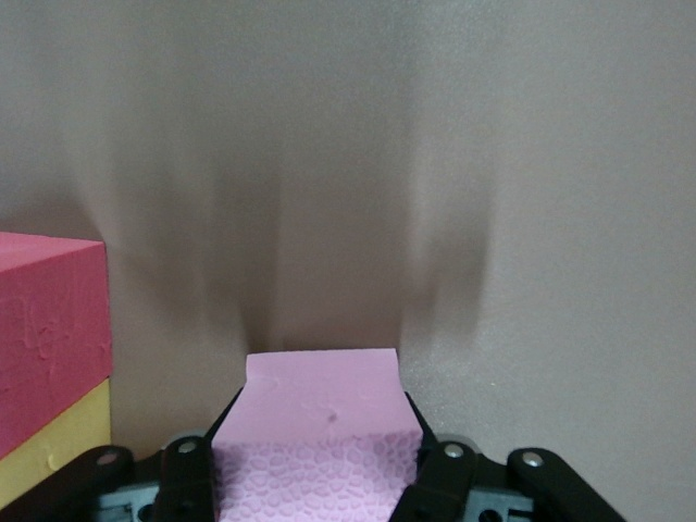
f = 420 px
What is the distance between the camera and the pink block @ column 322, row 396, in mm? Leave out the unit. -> 136
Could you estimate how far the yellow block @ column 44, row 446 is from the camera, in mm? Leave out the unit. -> 154
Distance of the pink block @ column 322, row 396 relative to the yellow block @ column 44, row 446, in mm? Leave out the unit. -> 108
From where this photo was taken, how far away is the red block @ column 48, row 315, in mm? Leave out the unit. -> 145
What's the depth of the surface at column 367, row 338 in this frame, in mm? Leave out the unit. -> 172
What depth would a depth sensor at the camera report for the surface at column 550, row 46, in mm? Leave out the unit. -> 143
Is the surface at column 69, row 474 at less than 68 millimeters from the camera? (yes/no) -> No.
